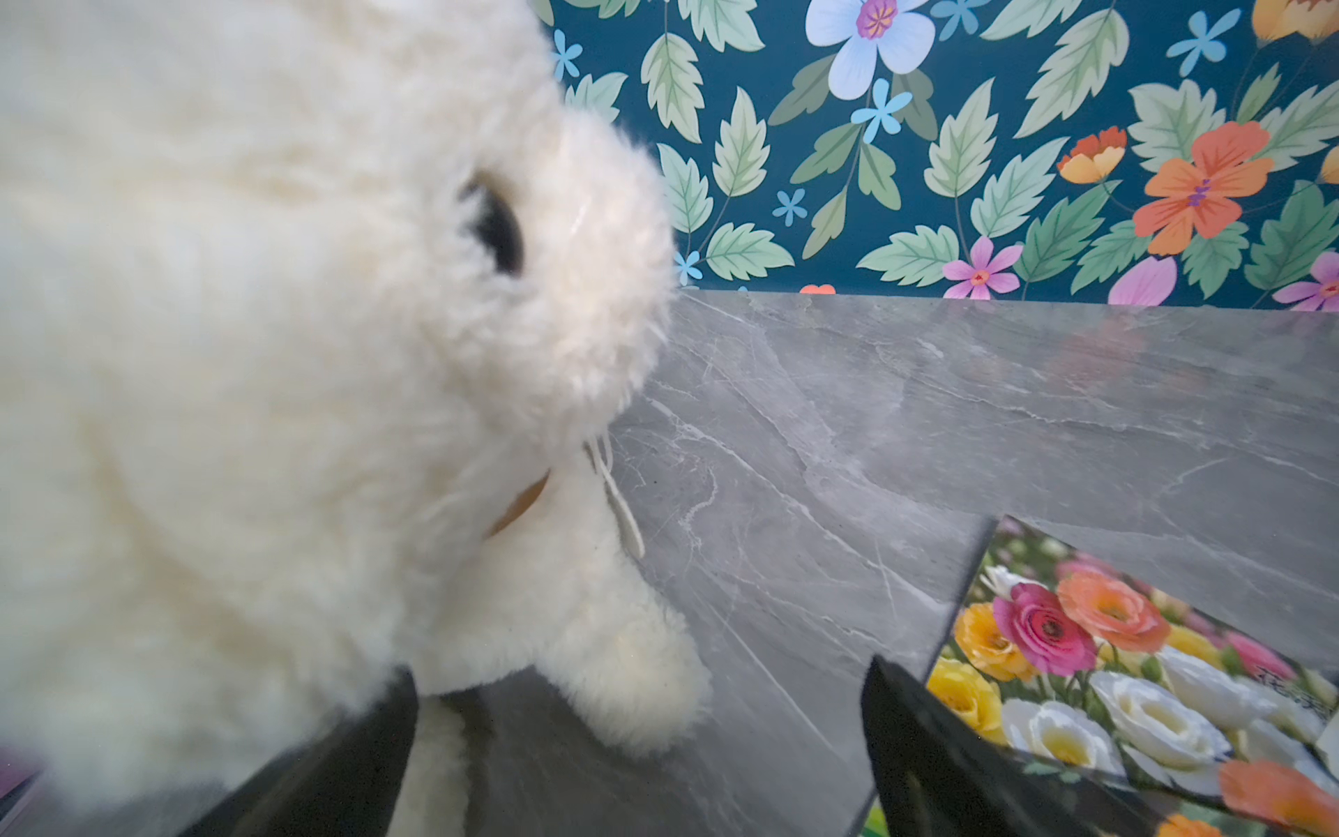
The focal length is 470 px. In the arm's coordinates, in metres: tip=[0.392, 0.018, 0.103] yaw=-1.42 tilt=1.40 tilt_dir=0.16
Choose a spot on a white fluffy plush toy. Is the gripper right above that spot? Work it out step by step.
White fluffy plush toy: pixel (337, 280)
Where the gripper would land: (659, 832)
Gap right in the image: about -0.036 m
Gap up in the image: about 0.011 m
Image right, in the arm's axes = (cos(yaw), sin(yaw)) = (cos(-1.42), sin(-1.42)) = (0.150, -0.989)
Image up, in the arm's axes = (-sin(yaw), cos(yaw)) = (0.989, 0.150)
Move = gap right * image right + gap up * image up = -0.036 * (0.150, -0.989) + 0.011 * (0.989, 0.150) = (0.005, 0.037) m
New position = tip + move = (0.392, 0.018) + (0.005, 0.037) = (0.397, 0.055) m
Distance to move = sqrt(0.005^2 + 0.037^2) = 0.037 m
Lined up (within 0.02 m)? 0.037 >= 0.02, so no
